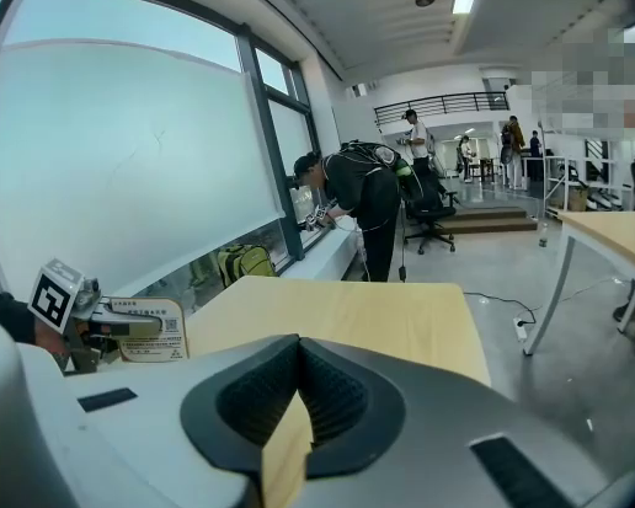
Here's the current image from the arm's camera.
What distance separates the card stand at [144, 331] from the camera?
around 18.4 cm
